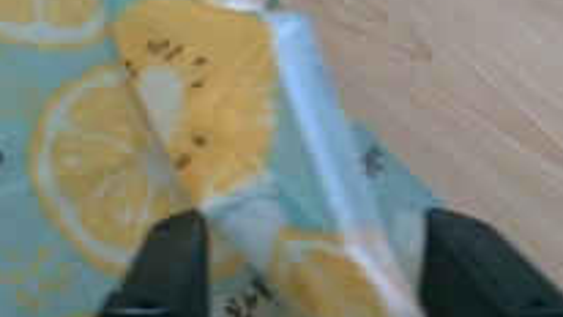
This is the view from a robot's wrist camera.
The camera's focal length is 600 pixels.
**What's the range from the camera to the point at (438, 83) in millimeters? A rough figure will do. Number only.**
238

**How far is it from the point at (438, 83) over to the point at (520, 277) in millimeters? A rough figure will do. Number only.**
168

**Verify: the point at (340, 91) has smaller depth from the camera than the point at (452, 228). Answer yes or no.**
no

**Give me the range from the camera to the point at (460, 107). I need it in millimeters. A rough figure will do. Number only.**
232

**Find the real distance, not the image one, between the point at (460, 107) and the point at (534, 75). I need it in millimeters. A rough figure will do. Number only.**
35

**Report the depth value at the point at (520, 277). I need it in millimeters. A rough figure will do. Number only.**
78

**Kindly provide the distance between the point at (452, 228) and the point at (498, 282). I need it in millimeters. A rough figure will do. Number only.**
18

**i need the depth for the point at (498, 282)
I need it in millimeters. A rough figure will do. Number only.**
77

